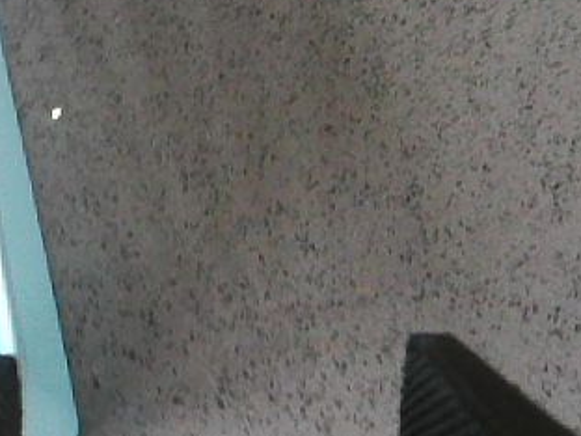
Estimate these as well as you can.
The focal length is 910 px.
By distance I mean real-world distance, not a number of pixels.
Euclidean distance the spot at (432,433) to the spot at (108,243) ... 282 mm
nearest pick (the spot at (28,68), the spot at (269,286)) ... The spot at (269,286)
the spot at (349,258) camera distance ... 363 mm
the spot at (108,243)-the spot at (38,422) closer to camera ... The spot at (38,422)
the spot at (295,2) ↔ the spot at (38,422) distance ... 226 mm
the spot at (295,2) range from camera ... 418 mm
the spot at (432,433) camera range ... 107 mm
